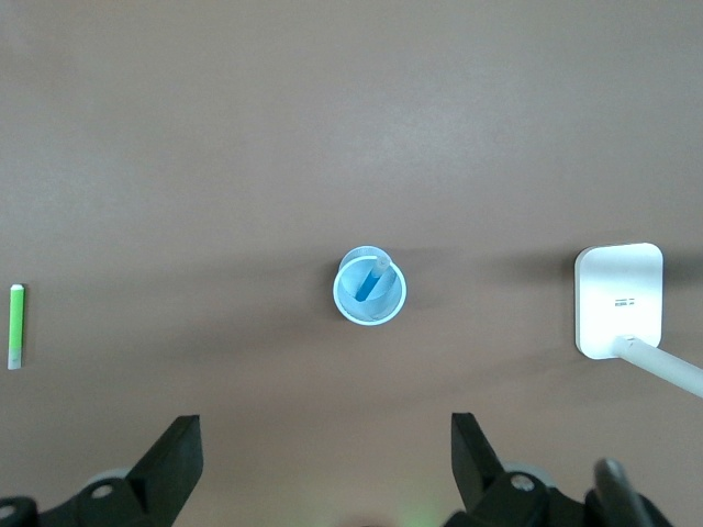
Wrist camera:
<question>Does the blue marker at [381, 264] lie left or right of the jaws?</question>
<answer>right</answer>
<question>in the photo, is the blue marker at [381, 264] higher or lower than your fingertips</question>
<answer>higher</answer>
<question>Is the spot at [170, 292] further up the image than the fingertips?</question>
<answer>yes</answer>
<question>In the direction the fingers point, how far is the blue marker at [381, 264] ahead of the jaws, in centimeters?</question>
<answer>37.8 centimeters</answer>
